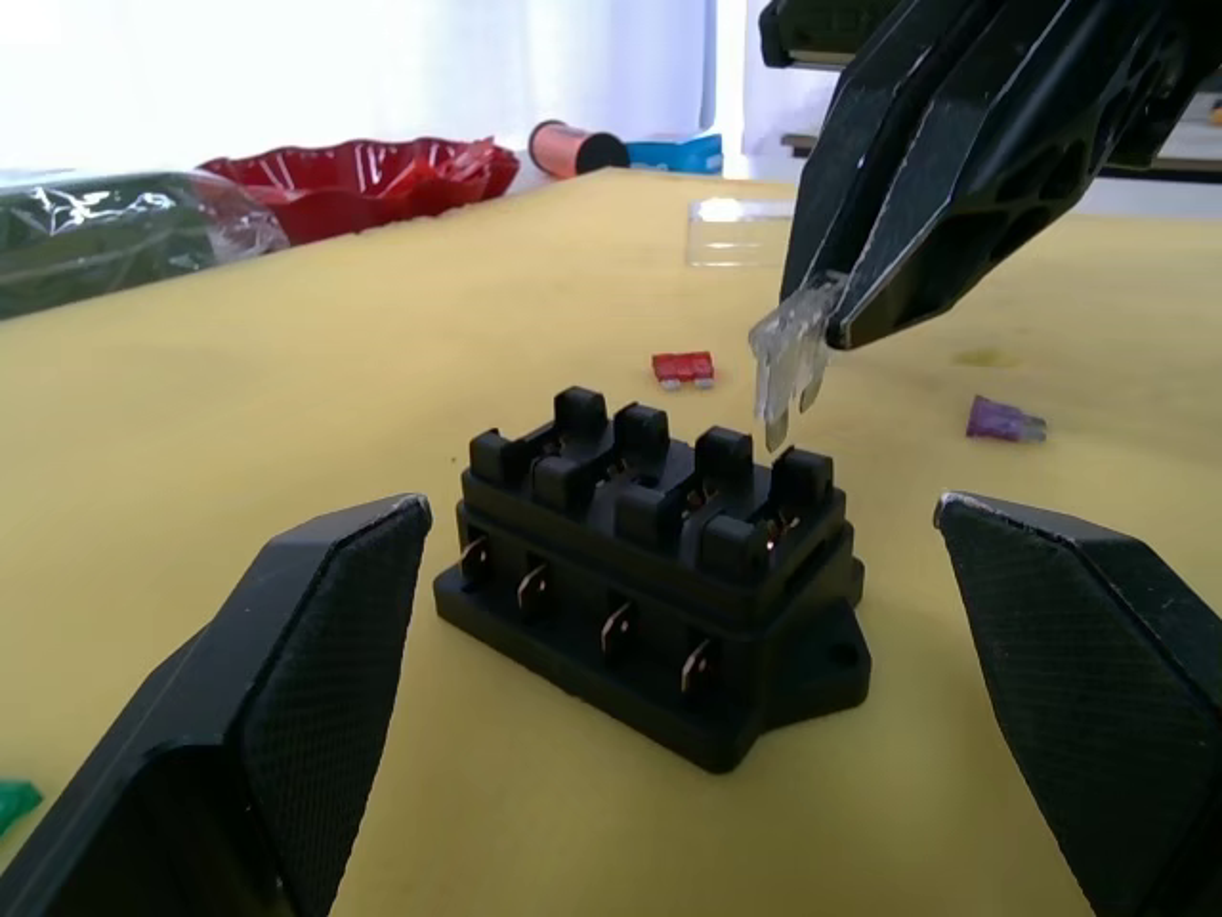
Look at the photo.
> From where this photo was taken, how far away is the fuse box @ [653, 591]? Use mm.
119 millimeters
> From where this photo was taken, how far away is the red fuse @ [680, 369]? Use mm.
236 millimeters
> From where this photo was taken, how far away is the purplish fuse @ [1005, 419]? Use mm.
204 millimeters
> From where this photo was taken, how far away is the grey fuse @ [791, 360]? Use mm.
99 millimeters
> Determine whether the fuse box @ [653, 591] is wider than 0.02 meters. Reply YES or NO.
YES
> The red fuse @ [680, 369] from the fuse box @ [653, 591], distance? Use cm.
13 centimeters
